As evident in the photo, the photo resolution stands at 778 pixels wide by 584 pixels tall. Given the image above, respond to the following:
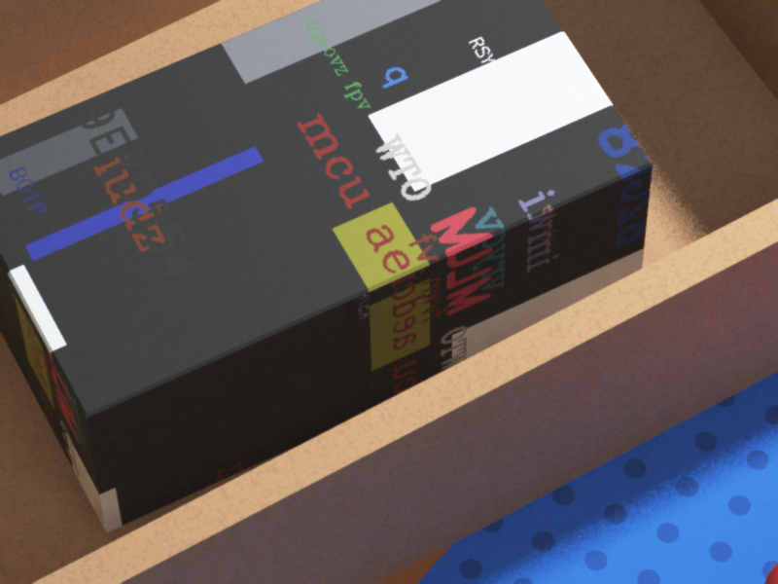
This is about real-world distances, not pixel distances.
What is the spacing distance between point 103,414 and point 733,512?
0.179 m

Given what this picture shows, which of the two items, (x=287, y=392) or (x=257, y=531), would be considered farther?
(x=287, y=392)

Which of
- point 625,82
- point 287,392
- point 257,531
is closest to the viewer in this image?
point 257,531

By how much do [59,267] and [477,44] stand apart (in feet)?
0.427

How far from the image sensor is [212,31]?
0.982m

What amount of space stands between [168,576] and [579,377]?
0.120 m

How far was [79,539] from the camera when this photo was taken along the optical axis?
35.28 inches

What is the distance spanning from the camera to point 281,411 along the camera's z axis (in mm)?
889

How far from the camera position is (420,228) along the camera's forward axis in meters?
0.869

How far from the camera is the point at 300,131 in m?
0.885

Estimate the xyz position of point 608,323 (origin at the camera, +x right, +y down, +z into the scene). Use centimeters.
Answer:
(5.6, 0.8, 84.5)

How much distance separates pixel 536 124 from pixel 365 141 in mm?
46

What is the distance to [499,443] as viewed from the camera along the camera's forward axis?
0.863m

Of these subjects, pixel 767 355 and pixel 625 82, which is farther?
pixel 625 82

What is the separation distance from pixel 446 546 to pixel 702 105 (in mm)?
161

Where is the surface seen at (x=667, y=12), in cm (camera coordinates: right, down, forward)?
(8.3, -8.3, 98.4)

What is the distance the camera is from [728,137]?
961 millimetres

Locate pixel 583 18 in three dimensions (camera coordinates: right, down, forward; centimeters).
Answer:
(5.8, -8.1, 98.3)

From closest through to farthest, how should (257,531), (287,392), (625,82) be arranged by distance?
(257,531) < (287,392) < (625,82)

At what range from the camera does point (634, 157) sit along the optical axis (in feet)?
2.885

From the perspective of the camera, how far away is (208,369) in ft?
2.794

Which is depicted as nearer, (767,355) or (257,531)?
(257,531)

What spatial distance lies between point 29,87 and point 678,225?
194mm
